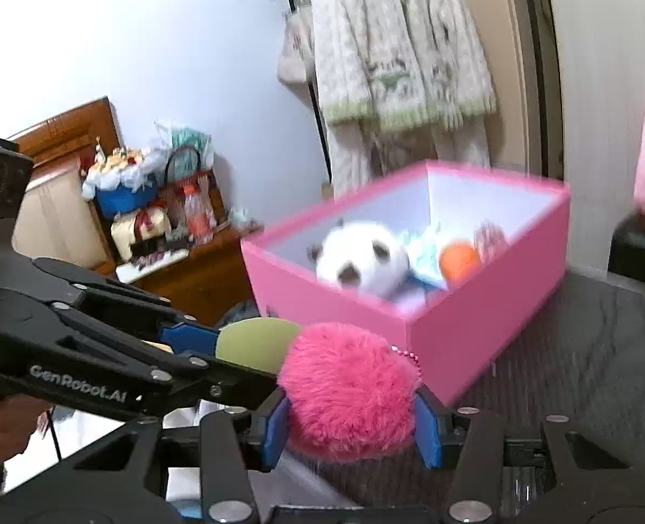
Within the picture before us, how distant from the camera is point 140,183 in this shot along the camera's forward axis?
1.133 meters

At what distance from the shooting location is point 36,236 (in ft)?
3.434

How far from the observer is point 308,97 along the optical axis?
5.216 feet

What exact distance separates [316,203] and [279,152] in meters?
0.287

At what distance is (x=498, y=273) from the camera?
11.27 inches

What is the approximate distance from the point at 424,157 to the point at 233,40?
0.852 m

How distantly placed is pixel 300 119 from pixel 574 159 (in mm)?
1062

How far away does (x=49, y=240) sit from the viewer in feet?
3.507

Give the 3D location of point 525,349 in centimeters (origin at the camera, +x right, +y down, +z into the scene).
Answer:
(18.4, 7.7, 33.0)

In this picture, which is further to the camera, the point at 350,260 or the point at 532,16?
the point at 532,16

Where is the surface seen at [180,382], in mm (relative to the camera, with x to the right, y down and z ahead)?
(-49, 40, 130)

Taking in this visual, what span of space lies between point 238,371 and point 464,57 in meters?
1.200

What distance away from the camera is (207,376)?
0.450ft

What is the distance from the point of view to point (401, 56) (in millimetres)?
976

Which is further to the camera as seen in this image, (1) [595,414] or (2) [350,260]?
(2) [350,260]

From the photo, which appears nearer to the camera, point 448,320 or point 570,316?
point 448,320

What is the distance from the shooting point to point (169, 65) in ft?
4.126

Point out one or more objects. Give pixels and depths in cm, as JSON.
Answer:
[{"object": "pink pompom", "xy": [349, 390], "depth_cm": 12.7}, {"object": "panda plush", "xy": [360, 257], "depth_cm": 33.8}]
